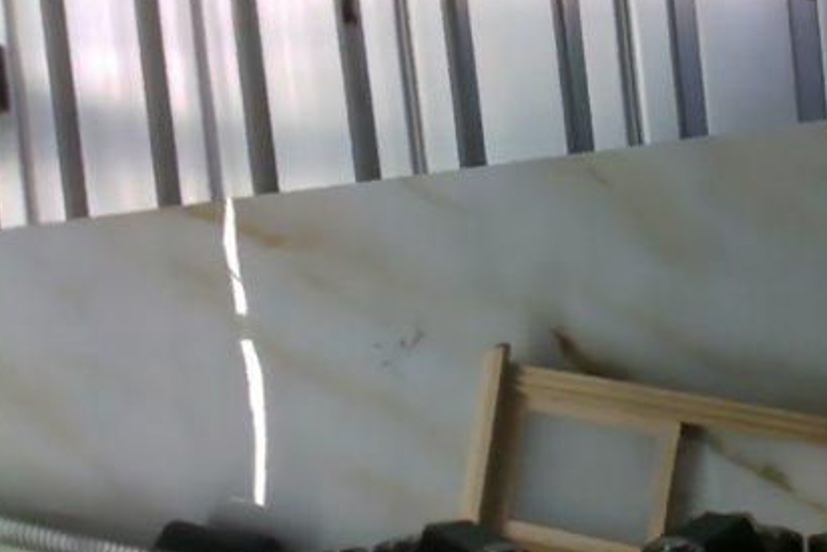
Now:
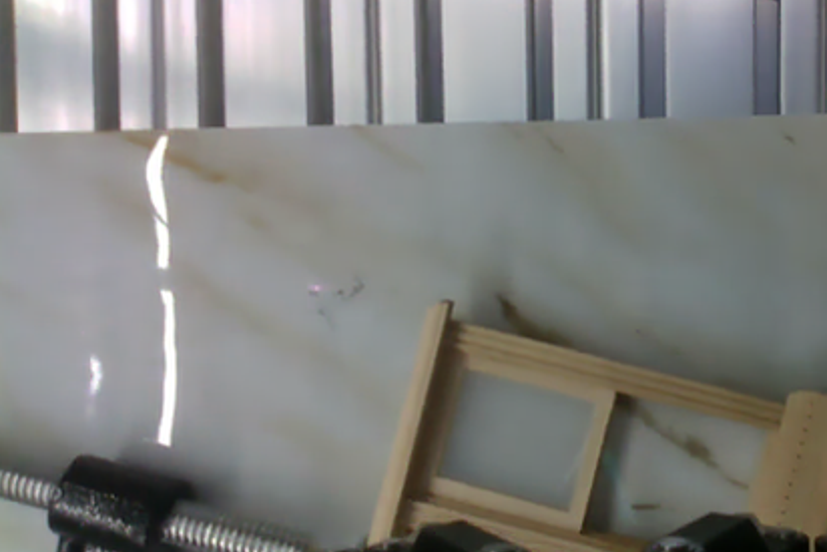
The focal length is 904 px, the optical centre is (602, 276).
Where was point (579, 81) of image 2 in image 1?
[615, 108]
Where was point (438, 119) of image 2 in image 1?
[481, 162]
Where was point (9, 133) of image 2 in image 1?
[82, 218]
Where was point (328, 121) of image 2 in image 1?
[375, 175]
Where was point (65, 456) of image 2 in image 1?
[157, 523]
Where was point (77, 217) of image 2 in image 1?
[150, 291]
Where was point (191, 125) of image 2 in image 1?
[247, 192]
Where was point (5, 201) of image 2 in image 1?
[83, 281]
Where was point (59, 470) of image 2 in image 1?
[152, 537]
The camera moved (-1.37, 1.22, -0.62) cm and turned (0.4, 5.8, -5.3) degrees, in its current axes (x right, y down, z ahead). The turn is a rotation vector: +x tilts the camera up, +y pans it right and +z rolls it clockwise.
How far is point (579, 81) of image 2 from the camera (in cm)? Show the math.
Same point in image 1: (615, 108)
Lens distortion: small
Without the rotation = (615, 108) rotated by (-0.4, -5.8, 5.3) degrees = (539, 112)
Shift in x = 539 - 579 = -40 px
Pixels from centre = 539 - 602 = -63 px
Depth = (focal length × move right - pixels from centre × move ahead) / shift = (904 × (-1.37) - (-63) × (-0.62)) / (-40) = (-1238.48 - 39.06) / (-40) = -1277.54 / (-40) = 31.9 cm
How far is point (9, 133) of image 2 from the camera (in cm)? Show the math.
Same point in image 1: (82, 218)
Lens distortion: small
Without the rotation = (82, 218) rotated by (-0.4, -5.8, 5.3) degrees = (-39, 165)
Shift in x = -39 - 9 = -48 px
Pixels from centre = -39 - 602 = -641 px
Depth = (focal length × move right - pixels from centre × move ahead) / shift = (904 × (-1.37) - (-641) × (-0.62)) / (-48) = (-1238.48 - 397.42) / (-48) = -1635.9 / (-48) = 34.1 cm
